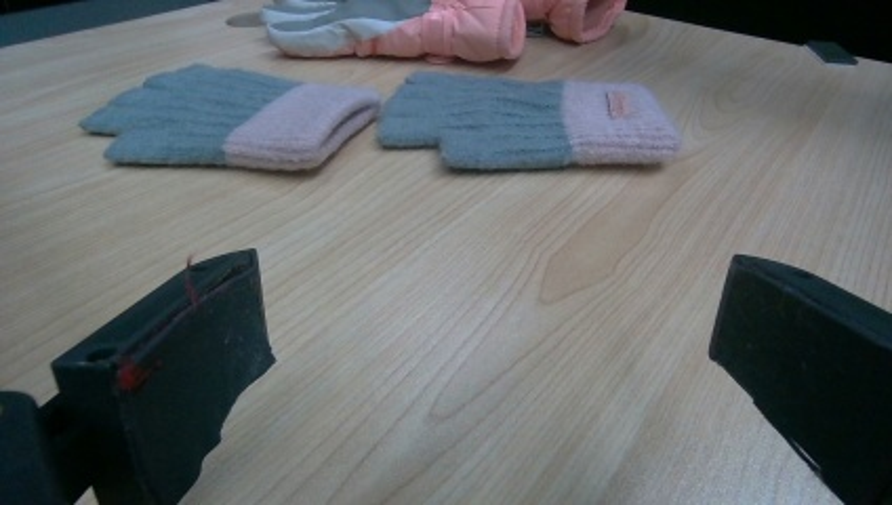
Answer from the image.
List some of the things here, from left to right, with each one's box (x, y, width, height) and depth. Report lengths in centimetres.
gray knit glove: [80, 65, 299, 105], 25.4 cm
gray knit glove: [379, 72, 301, 98], 24.5 cm

